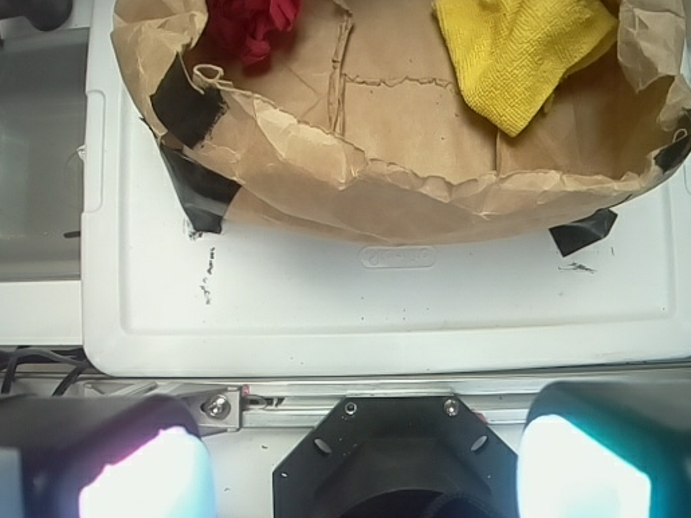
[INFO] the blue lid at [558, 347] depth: No blue lid in view.
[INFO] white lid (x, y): [403, 301]
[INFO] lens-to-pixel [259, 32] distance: 26.9 centimeters.
